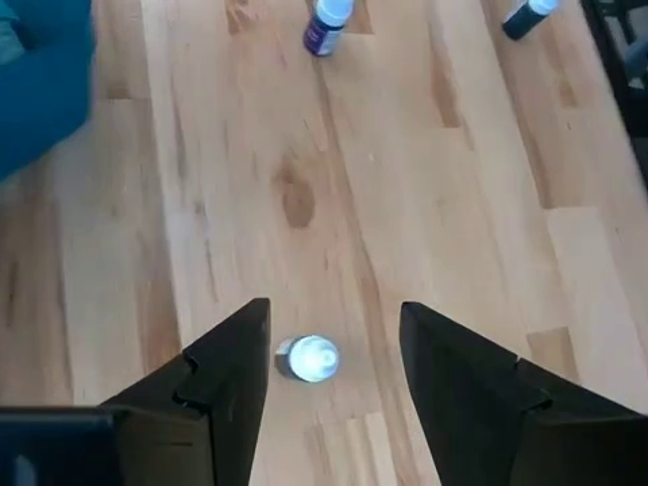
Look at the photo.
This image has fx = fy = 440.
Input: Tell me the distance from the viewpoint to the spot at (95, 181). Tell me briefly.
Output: About 19.2 cm.
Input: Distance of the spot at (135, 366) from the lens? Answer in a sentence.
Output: It's 17.8 cm away.
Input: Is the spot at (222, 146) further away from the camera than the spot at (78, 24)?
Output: Yes.
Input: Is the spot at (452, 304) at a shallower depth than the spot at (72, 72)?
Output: No.
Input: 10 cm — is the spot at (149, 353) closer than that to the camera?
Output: No.
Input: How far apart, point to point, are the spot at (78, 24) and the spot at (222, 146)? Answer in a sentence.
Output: They're about 8.0 cm apart.
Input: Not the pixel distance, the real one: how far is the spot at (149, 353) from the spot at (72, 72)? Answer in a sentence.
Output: That's roughly 11.5 cm.
